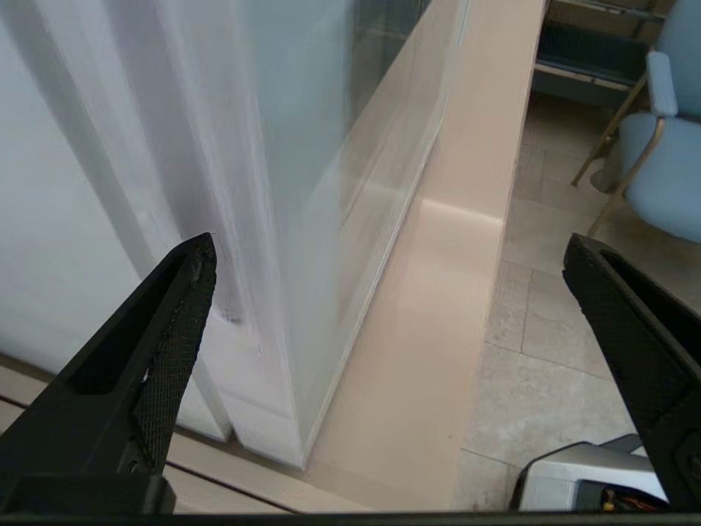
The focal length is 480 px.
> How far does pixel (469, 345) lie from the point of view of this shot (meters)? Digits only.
0.37
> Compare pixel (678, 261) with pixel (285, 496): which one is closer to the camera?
pixel (285, 496)
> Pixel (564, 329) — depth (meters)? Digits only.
1.44
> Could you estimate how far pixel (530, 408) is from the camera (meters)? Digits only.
1.28
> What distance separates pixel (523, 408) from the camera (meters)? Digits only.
1.28
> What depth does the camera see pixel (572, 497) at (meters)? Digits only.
0.93
